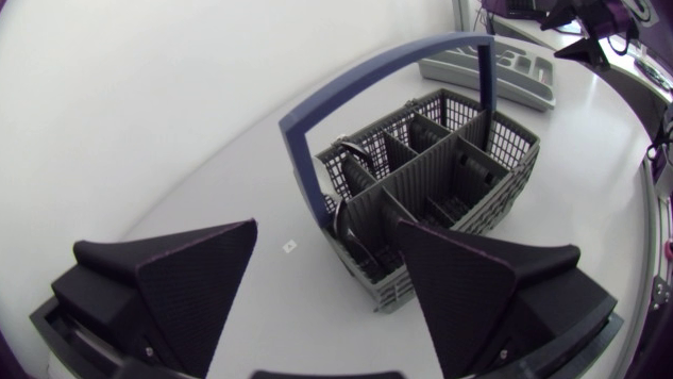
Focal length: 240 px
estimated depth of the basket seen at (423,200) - 249 mm
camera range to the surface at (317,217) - 179 mm
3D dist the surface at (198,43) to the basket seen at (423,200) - 562 mm
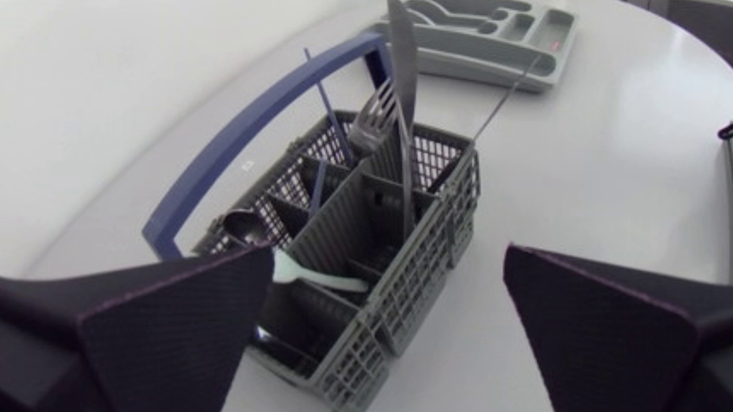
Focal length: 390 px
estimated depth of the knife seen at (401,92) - 258 mm
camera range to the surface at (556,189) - 386 mm
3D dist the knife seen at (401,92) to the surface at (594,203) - 254 mm
